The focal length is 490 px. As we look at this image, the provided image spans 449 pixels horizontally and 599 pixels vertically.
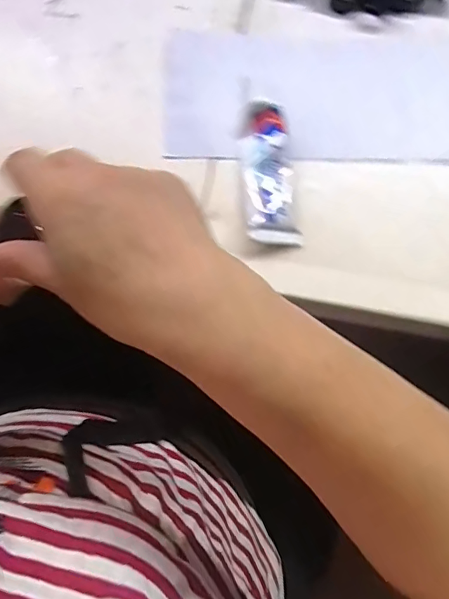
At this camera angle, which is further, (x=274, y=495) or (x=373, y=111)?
(x=274, y=495)

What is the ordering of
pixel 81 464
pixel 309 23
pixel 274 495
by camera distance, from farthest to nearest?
pixel 274 495 → pixel 309 23 → pixel 81 464

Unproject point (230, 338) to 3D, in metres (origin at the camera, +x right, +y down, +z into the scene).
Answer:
(0.002, 0.015, 0.191)

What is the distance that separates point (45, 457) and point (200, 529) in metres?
0.114

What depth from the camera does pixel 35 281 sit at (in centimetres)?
22.8

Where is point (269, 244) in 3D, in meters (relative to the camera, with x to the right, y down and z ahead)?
(0.031, -0.038, 0.338)

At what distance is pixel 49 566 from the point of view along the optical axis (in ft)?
0.748

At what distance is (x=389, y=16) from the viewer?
1.335 feet

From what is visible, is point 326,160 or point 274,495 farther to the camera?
point 274,495

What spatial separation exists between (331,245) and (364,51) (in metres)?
0.169

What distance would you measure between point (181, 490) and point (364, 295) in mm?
192

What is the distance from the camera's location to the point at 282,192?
0.346 meters

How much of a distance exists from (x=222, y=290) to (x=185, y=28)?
29.5 centimetres

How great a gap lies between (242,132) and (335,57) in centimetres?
9.9

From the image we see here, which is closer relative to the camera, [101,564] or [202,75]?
[101,564]

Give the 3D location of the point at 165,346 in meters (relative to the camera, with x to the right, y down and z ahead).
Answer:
(-0.024, 0.019, 0.198)

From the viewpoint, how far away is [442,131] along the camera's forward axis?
0.381 m

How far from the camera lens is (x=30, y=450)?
0.328 meters

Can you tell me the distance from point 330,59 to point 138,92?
0.494ft

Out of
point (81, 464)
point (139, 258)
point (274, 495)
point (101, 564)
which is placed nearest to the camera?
point (139, 258)

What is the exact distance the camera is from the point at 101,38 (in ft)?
1.302

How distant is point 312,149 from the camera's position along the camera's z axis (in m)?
0.360

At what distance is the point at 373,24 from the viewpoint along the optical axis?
0.403 metres
